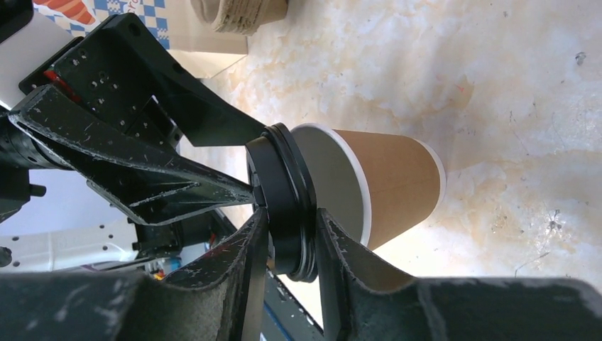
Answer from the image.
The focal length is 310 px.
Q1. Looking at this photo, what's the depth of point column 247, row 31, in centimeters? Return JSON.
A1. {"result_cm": 30.6}

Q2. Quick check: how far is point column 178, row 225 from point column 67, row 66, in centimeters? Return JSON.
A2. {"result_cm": 44.5}

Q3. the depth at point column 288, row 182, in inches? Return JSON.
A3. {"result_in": 5.6}

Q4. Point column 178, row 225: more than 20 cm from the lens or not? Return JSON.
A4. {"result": true}

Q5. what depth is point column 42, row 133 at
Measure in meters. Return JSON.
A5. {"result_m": 0.144}

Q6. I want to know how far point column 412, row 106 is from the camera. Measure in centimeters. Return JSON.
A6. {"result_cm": 22.1}

